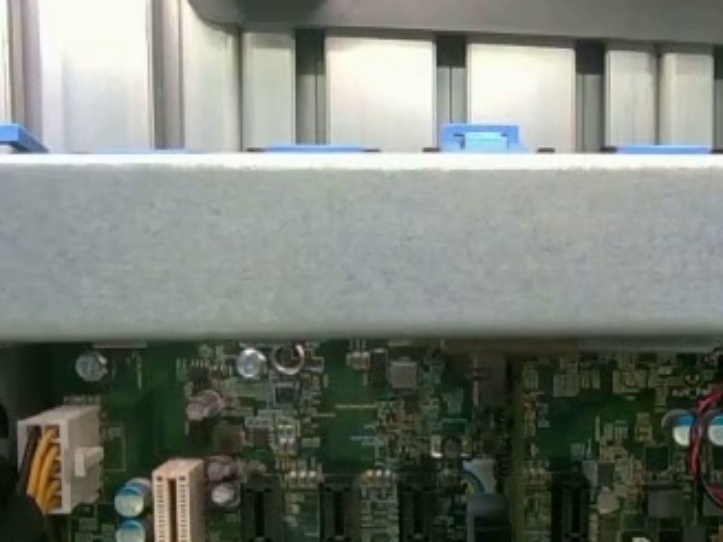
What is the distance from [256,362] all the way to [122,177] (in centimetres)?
15.6

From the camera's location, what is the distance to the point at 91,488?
0.228m

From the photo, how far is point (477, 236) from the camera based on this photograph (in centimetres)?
7.9

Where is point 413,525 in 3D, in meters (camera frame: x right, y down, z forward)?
(0.014, 0.068, 0.228)

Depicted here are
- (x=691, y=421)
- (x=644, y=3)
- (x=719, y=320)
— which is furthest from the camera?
(x=644, y=3)

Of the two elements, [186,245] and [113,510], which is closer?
[186,245]

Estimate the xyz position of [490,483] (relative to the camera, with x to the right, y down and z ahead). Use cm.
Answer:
(3.4, 5.7, 22.7)

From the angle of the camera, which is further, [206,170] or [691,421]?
[691,421]

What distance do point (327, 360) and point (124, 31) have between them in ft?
0.363

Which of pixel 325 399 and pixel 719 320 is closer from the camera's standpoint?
pixel 719 320

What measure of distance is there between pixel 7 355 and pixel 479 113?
0.140 m

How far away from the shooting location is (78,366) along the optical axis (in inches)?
9.36

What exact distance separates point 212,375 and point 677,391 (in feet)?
0.406

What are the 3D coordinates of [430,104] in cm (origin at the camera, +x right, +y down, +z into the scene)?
(2.0, -4.7, 25.1)

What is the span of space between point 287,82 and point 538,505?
138 millimetres

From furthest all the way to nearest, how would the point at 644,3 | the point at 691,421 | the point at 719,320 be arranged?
the point at 644,3 > the point at 691,421 > the point at 719,320

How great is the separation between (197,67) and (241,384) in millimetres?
92

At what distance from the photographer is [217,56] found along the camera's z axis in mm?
258

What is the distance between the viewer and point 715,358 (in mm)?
221

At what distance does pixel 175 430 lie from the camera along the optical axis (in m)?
0.235

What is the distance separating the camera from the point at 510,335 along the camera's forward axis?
7.9 cm

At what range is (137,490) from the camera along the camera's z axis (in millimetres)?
232

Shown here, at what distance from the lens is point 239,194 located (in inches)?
3.18
